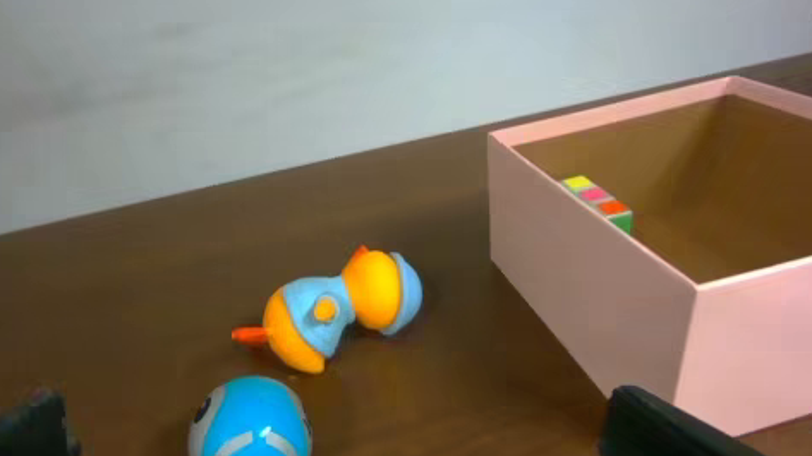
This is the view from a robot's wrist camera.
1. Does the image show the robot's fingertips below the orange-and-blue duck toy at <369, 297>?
Yes.
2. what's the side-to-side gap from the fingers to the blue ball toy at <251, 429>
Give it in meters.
From here, 0.040 meters left.
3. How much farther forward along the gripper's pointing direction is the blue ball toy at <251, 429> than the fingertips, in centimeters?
About 11.3 centimeters, forward only.
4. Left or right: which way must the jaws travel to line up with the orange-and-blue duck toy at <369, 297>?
The answer is right.
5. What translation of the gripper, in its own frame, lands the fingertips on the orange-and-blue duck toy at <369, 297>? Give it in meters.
Shift 0.017 meters right, 0.122 meters down and 0.220 meters forward.
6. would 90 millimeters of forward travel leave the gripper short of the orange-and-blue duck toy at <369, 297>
Yes.
